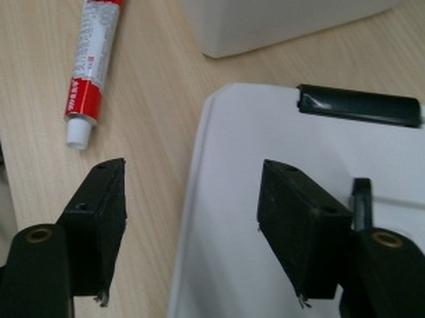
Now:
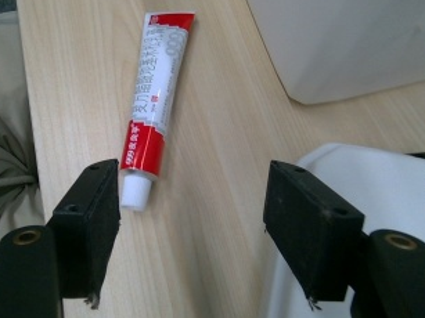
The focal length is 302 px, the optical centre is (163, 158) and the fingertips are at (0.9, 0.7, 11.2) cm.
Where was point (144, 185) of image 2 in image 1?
[86, 128]
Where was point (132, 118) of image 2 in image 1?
[73, 75]
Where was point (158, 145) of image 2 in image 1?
[96, 96]
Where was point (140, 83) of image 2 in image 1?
[79, 48]
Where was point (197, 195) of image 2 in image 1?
[131, 136]
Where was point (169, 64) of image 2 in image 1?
[103, 31]
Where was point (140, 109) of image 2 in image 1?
[79, 68]
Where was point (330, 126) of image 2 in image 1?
[236, 75]
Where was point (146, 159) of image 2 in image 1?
[85, 105]
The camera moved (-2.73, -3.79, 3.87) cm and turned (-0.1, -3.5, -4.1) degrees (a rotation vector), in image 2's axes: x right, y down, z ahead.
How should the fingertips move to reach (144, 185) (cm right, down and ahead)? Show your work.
Same point in image 1: (86, 128)
Lens distortion: small
Without the rotation = (86, 128) rotated by (0.1, 3.5, 4.1) degrees = (108, 123)
Shift in y = 123 - 185 = -62 px
Pixels from centre = 123 - 158 = -35 px
Depth = (focal length * move down - pixels from centre * move ahead) / shift = (302 * (-3.79) - (-35) * 3.87) / (-62) = (-1144.58 - (-135.45)) / (-62) = -1009.13 / (-62) = 16.3 cm
Right of the camera = (x - centre x) * depth / focal length = (144 - 163) * 16.3 / 302 = -1.0 cm
Down from the camera = (y - centre y) * depth / focal length = (185 - 158) * 16.3 / 302 = 1.5 cm
Offset = (right, down, depth) - fingertips = (-1.0, 1.5, 16.3) - (0.9, 0.7, 11.2) = (-1.9, 0.8, 5.1) cm
Between the fingers? no
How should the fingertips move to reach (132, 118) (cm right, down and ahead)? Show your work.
Same point in image 1: (73, 75)
Lens distortion: small
Without the rotation = (73, 75) rotated by (0.1, 3.5, 4.1) degrees = (99, 70)
Shift in y = 70 - 118 = -48 px
Pixels from centre = 70 - 158 = -88 px
Depth = (focal length * move down - pixels from centre * move ahead) / shift = (302 * (-3.79) - (-88) * 3.87) / (-48) = (-1144.58 - (-340.56)) / (-48) = -804.02 / (-48) = 16.8 cm
Right of the camera = (x - centre x) * depth / focal length = (132 - 163) * 16.8 / 302 = -1.7 cm
Down from the camera = (y - centre y) * depth / focal length = (118 - 158) * 16.8 / 302 = -2.2 cm
Offset = (right, down, depth) - fingertips = (-1.7, -2.2, 16.8) - (0.9, 0.7, 11.2) = (-2.6, -2.9, 5.6) cm
Between the fingers? no
